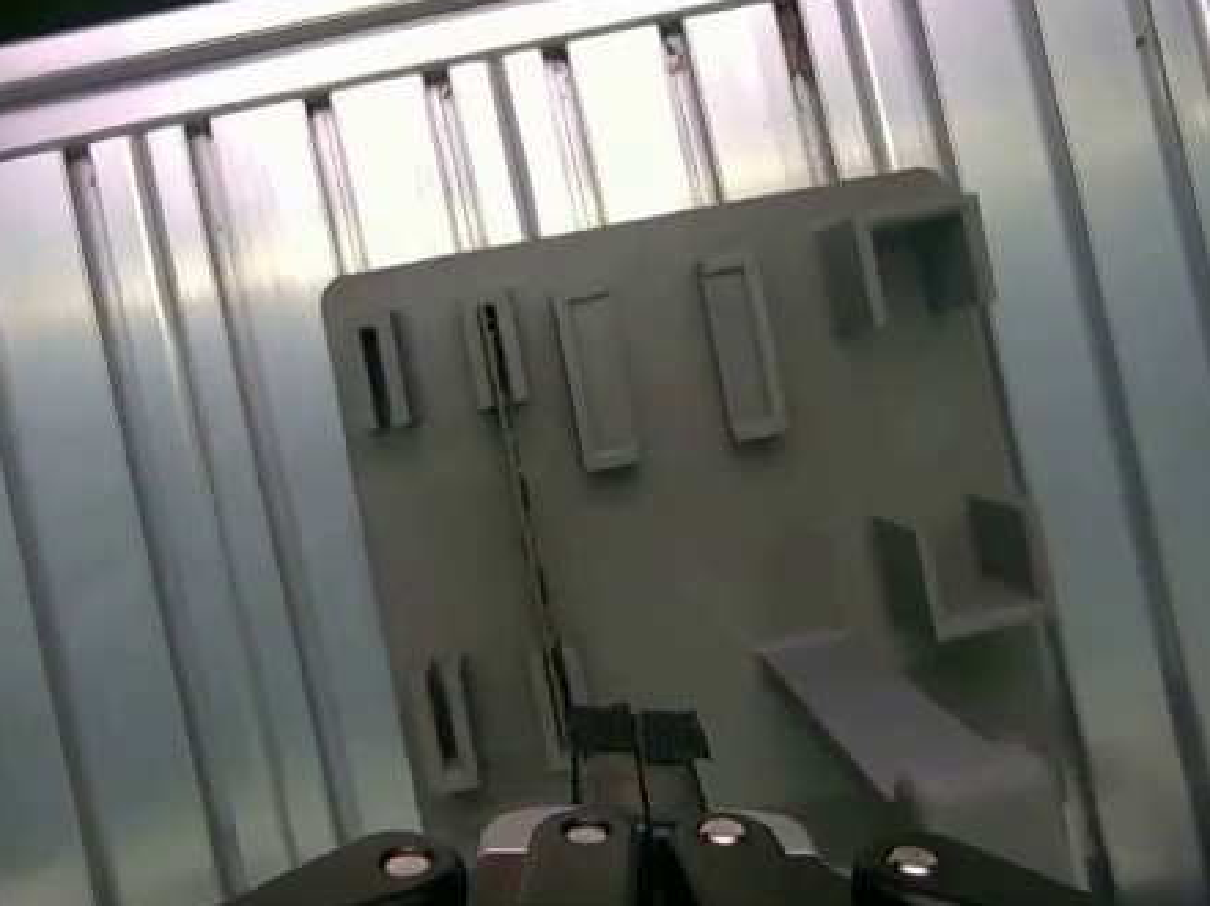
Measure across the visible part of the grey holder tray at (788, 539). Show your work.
True size ≈ 19.8 cm
Opposite edges: (387, 632), (1032, 515)
Size in pixels = √((1032 - 387)² + (632 - 515)²) = 656 px
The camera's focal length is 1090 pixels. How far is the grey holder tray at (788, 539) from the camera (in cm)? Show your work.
Distance = focal length · true size / size in pixels = 1090 · 19.8 / 656 = 32.9 cm
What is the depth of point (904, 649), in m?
0.348
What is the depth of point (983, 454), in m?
0.351
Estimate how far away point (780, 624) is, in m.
0.346
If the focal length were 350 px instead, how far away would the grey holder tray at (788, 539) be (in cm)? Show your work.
Distance = focal length · true size / size in pixels = 350 · 19.8 / 656 = 10.6 cm
